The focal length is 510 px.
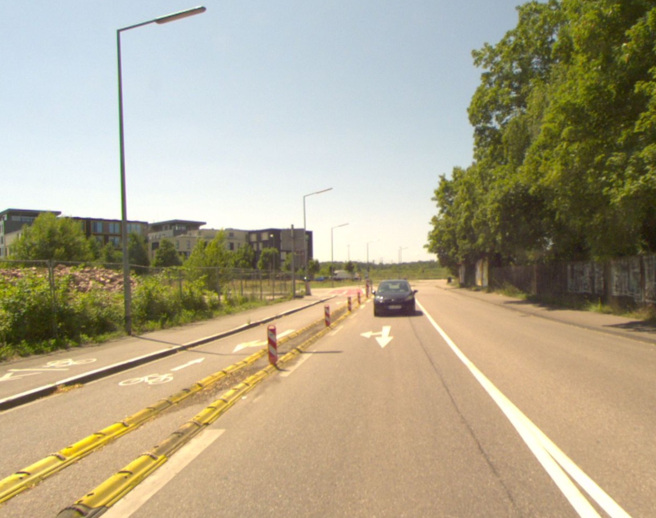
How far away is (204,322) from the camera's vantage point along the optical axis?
19.6 metres

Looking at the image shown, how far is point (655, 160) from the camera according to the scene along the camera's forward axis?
10879 millimetres

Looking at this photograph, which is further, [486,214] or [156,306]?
[486,214]

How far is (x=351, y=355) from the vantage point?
36.6ft

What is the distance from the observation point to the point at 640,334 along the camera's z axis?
11973 millimetres

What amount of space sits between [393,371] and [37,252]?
187 feet

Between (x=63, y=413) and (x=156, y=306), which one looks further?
(x=156, y=306)

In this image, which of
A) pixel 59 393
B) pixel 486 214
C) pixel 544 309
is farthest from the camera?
pixel 486 214

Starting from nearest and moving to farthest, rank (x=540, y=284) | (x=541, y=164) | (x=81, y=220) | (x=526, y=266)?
1. (x=541, y=164)
2. (x=540, y=284)
3. (x=526, y=266)
4. (x=81, y=220)

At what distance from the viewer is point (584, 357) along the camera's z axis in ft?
32.1

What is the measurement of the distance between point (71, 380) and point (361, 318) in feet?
41.5

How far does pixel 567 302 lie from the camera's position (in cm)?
2104

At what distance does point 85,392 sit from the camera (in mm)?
8794

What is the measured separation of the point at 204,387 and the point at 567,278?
63.5 ft

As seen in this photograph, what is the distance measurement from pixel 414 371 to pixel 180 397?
3.83m

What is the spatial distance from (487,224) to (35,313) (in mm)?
17190

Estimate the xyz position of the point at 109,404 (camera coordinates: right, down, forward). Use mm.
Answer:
(-3009, 2078, 7741)

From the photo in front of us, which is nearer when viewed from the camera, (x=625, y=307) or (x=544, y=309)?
(x=625, y=307)

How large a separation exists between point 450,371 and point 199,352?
679 cm

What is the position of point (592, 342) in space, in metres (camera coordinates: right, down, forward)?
(6.70, 2.07, 11.93)

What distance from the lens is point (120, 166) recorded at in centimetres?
1489

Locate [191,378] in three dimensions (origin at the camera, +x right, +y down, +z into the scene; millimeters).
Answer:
(-2300, 2126, 9419)

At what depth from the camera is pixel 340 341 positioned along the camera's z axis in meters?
13.7
